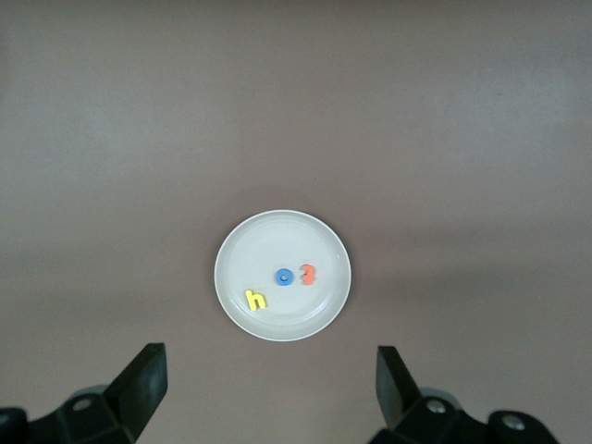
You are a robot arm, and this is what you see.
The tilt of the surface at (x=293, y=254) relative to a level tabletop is 1°.
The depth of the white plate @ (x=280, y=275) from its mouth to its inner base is 0.02 metres.
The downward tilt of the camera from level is 81°.
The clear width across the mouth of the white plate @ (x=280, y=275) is 0.19 metres.
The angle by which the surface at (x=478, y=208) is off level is 0°.
